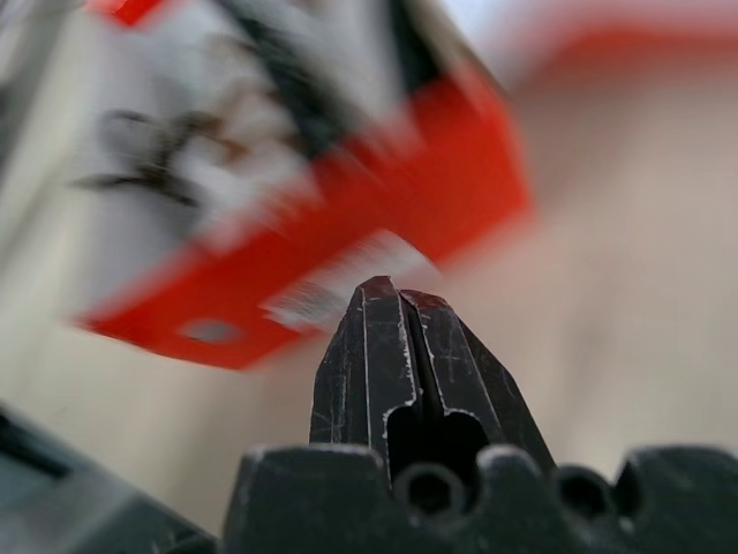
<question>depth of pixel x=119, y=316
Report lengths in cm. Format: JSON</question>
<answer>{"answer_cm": 14.3}</answer>
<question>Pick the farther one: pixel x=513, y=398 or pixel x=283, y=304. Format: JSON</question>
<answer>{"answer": "pixel x=283, y=304"}</answer>
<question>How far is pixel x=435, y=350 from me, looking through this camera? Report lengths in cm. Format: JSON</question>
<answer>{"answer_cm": 6.9}</answer>
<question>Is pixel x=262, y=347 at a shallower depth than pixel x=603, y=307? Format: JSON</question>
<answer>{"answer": false}</answer>
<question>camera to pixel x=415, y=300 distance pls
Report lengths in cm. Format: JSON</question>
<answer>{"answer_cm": 8.2}</answer>
